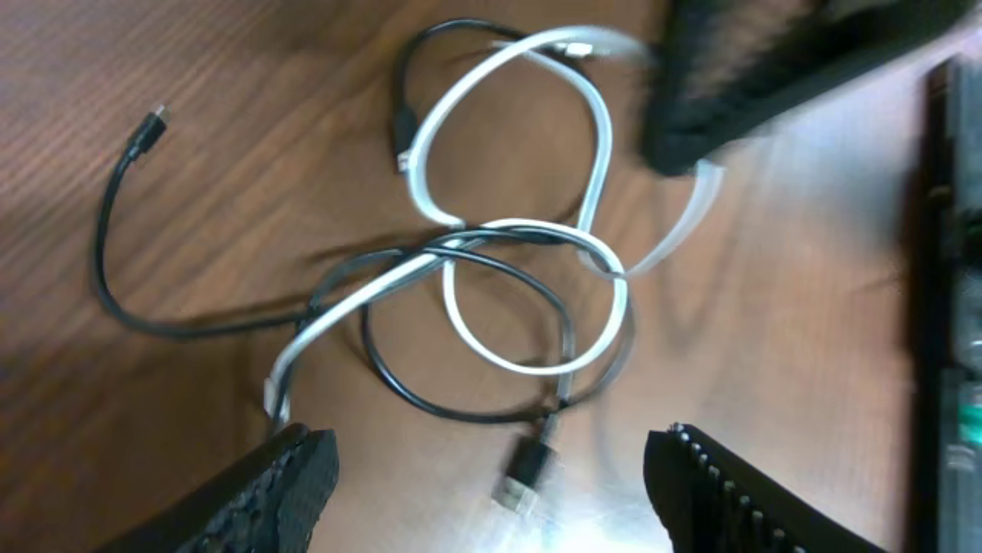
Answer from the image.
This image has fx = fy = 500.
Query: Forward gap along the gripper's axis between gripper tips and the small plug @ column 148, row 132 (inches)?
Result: 7.5 in
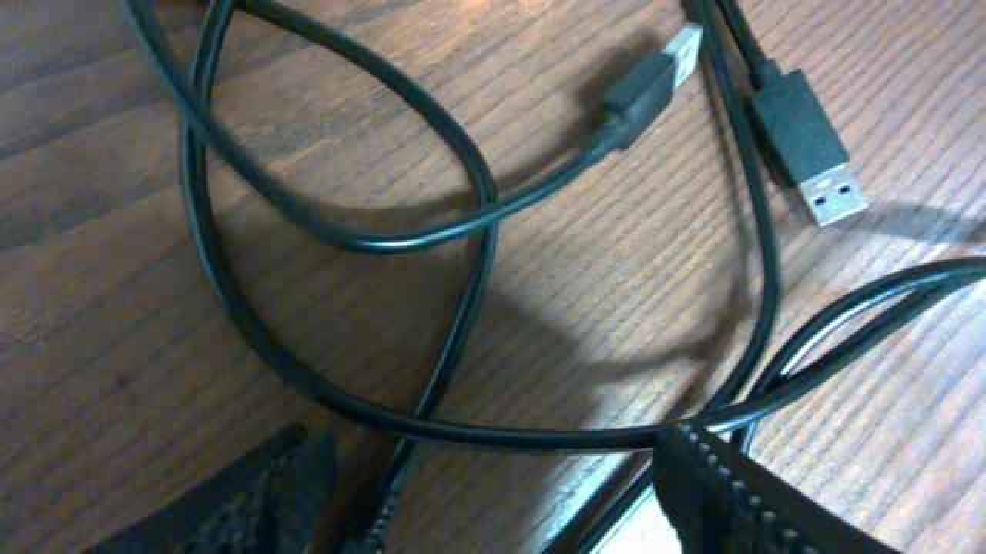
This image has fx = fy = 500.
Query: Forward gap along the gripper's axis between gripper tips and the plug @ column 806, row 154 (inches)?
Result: 2.3 in
